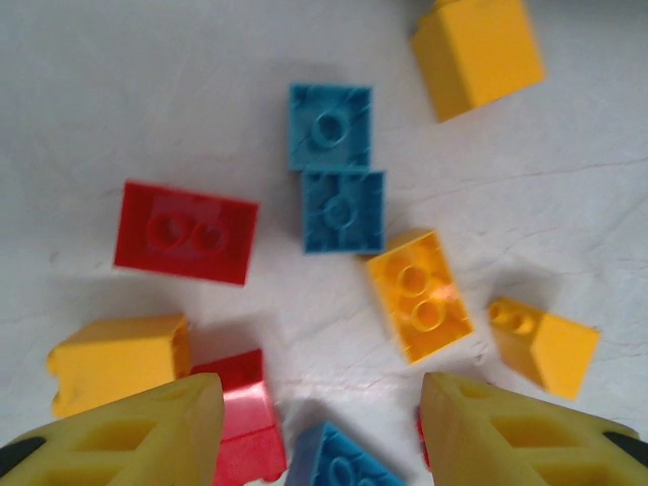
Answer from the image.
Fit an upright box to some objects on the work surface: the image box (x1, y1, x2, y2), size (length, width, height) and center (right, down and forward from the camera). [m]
1. blue toy brick: [289, 84, 372, 172], [0.031, 0.031, 0.022], [0.001, -0.044, 0.160] m
2. blue toy brick: [302, 170, 385, 254], [0.031, 0.031, 0.020], [0.006, -0.013, 0.165] m

